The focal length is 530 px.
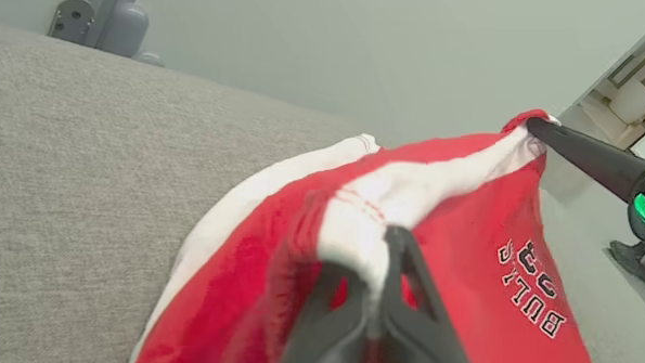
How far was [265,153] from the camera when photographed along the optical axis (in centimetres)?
31.2

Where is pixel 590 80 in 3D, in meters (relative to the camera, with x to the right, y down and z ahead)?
(0.586, -0.221, 1.135)

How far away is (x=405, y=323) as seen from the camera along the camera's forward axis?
0.078m

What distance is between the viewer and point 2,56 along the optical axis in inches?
9.92

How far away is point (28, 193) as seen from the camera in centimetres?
19.6

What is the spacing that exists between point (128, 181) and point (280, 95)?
0.594 metres

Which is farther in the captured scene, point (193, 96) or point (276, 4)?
point (276, 4)

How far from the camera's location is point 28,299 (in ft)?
0.550

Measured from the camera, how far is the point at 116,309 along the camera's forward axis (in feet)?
0.597

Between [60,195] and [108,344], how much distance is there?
0.211 ft

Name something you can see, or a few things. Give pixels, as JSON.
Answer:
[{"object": "cloth", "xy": [357, 223]}]

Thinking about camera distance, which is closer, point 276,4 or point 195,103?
point 195,103

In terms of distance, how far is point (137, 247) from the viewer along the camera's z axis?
206mm

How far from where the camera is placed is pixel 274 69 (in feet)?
2.525

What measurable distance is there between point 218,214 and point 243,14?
0.510m

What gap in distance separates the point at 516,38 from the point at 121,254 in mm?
892

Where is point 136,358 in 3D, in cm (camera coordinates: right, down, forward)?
(-5.9, 5.7, 16.9)

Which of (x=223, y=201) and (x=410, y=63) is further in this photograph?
(x=410, y=63)
